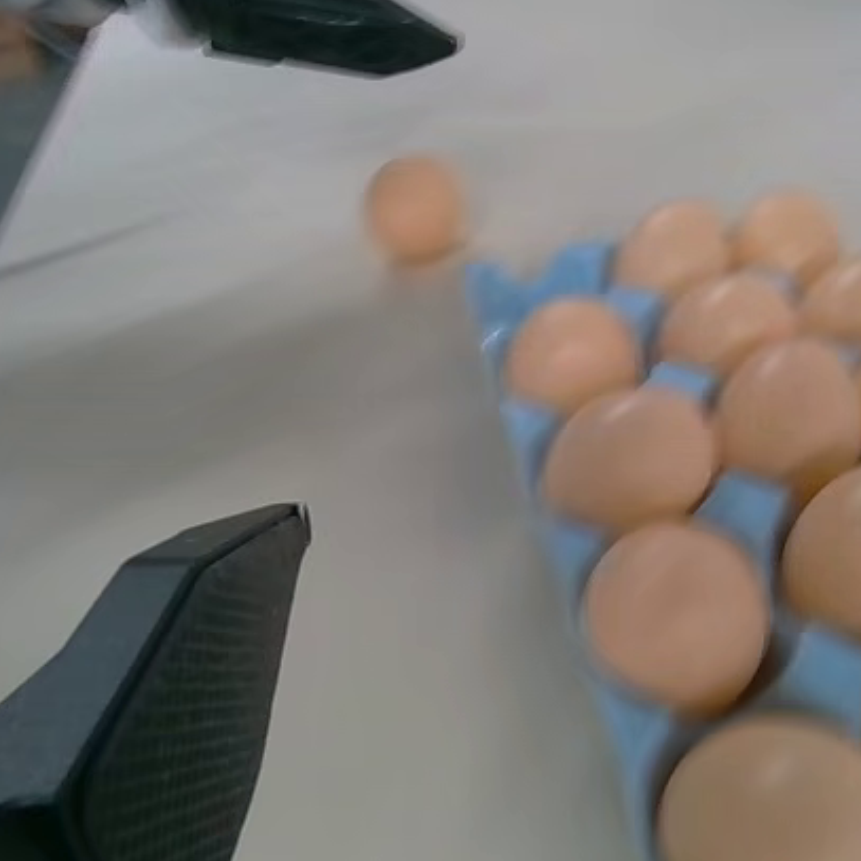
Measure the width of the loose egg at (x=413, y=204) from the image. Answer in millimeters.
approximately 46 mm
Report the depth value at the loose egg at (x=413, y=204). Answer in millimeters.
approximately 341 mm
